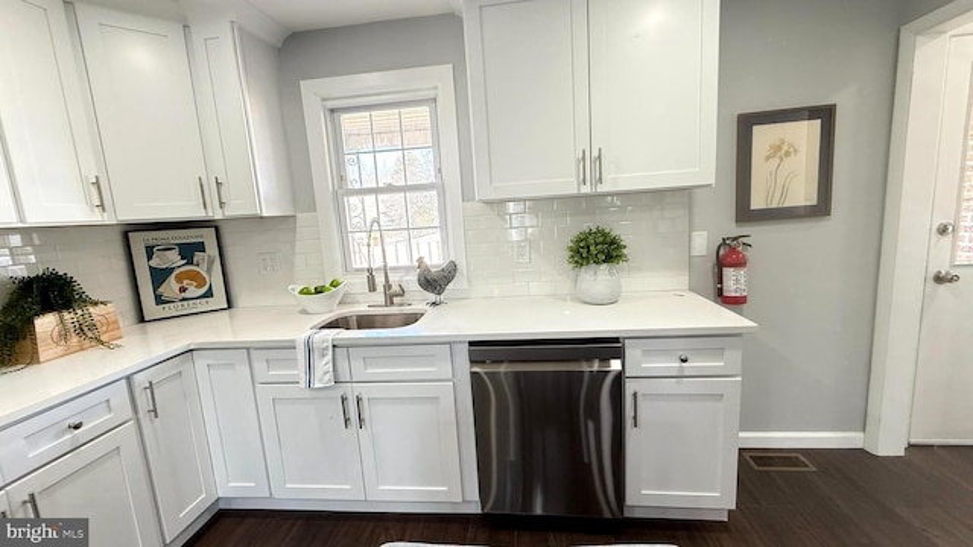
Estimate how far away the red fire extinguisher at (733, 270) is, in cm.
198.4
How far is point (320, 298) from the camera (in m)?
2.119
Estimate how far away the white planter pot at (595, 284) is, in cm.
189.5
